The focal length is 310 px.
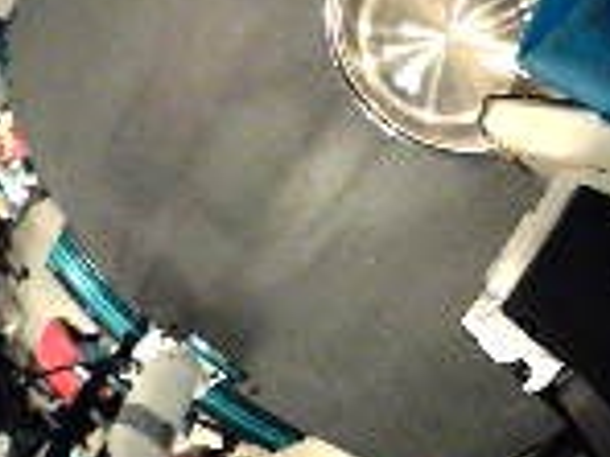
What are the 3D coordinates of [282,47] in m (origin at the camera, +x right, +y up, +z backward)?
(-0.031, 0.161, -0.271)

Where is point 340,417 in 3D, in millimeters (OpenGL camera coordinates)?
(30, -269, -426)

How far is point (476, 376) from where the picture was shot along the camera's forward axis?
0.355 meters

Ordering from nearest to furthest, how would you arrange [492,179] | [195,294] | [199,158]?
[492,179] → [199,158] → [195,294]

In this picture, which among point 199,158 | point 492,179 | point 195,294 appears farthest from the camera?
point 195,294

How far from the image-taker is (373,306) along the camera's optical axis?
13.46 inches

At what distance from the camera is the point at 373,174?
29.0 centimetres

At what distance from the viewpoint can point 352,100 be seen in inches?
10.69

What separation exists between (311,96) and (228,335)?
296mm

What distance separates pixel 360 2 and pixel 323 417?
0.498 m

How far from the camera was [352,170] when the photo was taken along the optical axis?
294 millimetres

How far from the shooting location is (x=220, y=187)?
1.094ft

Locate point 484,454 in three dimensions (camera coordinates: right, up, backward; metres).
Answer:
(0.264, -0.413, -0.428)

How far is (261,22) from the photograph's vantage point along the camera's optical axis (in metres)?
0.268

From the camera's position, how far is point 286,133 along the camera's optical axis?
0.298 meters

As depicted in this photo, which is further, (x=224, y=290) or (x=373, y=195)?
(x=224, y=290)

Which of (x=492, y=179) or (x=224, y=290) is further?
(x=224, y=290)

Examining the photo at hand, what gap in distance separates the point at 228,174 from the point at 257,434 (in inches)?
26.37

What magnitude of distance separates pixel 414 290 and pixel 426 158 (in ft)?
0.470

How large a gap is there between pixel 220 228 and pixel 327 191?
0.404 feet

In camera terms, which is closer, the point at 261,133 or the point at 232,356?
the point at 261,133

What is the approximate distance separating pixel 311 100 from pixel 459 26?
14.9cm

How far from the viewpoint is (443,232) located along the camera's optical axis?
11.53 inches
